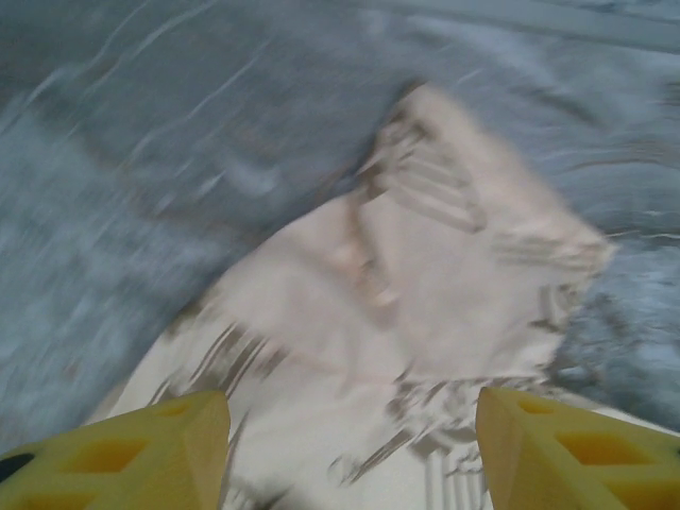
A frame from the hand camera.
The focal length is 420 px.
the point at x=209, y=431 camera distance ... 82 mm
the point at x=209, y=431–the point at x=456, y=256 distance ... 174 mm
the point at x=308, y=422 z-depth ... 204 mm
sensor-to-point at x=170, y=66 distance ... 206 mm
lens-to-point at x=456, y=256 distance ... 228 mm
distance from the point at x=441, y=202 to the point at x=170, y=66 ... 156 mm
